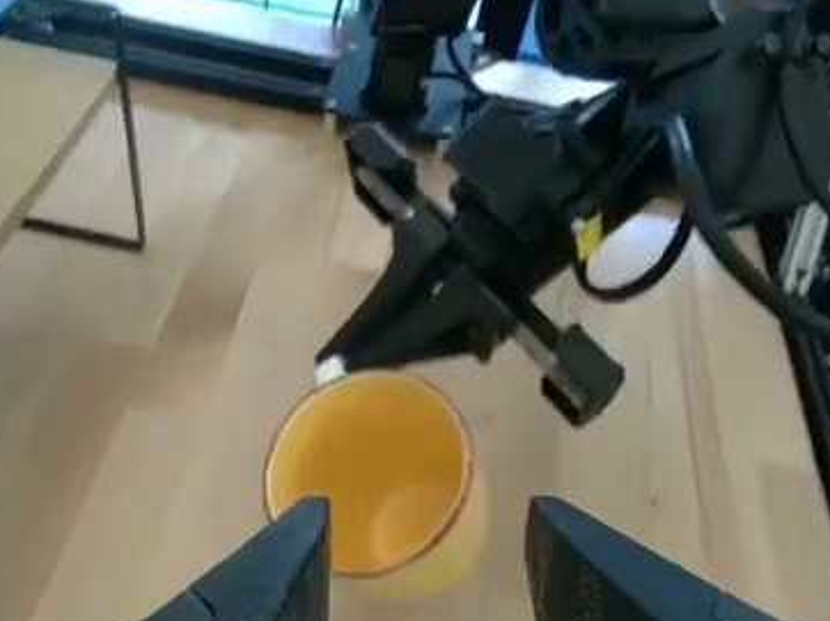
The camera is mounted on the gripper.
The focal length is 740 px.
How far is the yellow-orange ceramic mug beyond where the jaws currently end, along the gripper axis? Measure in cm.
roughly 19.4 cm

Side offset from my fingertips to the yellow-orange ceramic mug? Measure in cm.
left 0.3 cm

